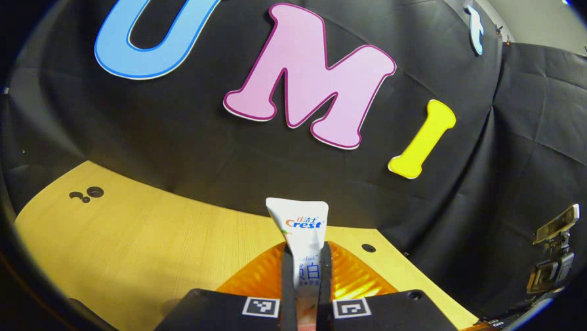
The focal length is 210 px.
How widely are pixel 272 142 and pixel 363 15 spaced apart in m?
0.45

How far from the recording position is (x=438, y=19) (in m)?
0.39

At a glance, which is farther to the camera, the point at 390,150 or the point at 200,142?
the point at 390,150

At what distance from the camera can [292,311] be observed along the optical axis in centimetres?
6.5

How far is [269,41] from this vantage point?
0.38 metres

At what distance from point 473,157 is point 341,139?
2.064 ft

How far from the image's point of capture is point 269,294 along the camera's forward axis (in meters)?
0.08

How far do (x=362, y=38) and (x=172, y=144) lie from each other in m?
0.56

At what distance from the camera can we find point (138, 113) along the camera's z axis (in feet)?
1.27

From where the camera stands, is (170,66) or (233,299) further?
(170,66)

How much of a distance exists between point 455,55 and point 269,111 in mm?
661

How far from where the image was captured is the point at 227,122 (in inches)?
17.77

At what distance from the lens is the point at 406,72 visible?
1.567 feet

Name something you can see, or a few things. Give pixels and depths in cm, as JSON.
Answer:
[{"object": "toothpaste", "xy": [302, 232], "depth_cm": 13.2}]

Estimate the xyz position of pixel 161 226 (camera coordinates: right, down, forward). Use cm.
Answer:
(-30.8, 16.4, 40.2)

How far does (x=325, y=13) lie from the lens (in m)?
0.37

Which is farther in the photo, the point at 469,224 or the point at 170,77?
the point at 469,224

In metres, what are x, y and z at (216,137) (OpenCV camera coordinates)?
(-0.182, -0.071, 0.463)
